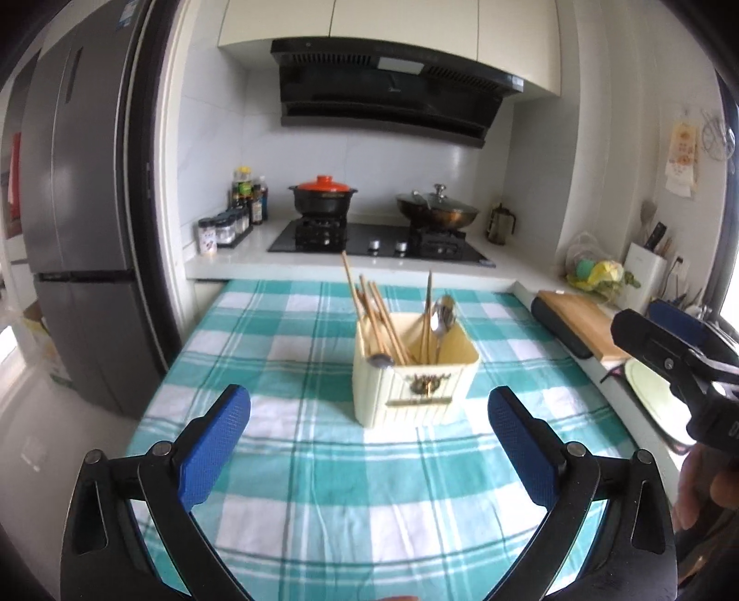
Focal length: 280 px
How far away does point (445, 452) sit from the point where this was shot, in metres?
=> 0.362 m
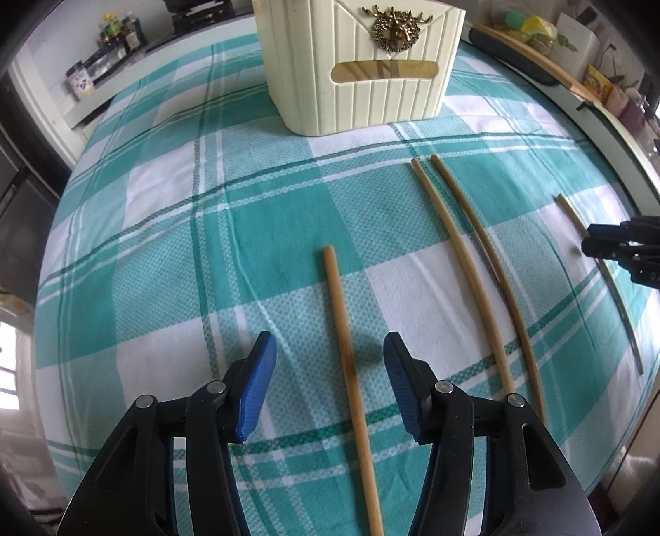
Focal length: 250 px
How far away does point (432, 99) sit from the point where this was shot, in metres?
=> 0.182 m
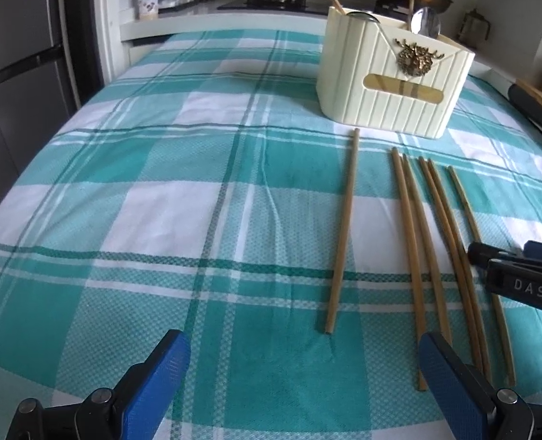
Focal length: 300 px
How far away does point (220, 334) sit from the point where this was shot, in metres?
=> 0.152 m
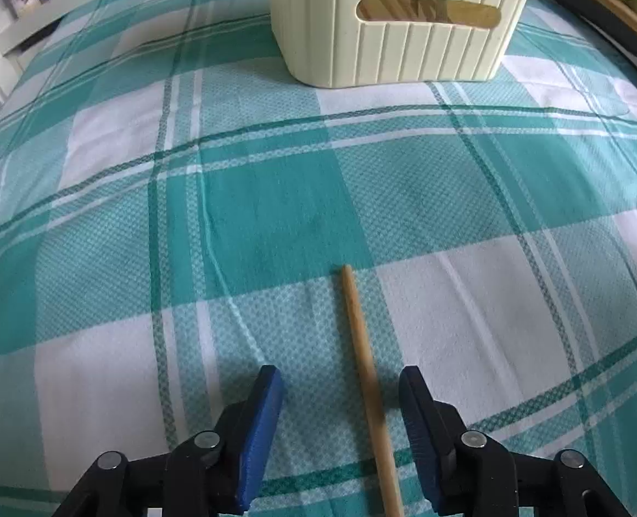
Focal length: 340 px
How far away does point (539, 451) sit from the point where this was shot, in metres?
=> 0.105 m
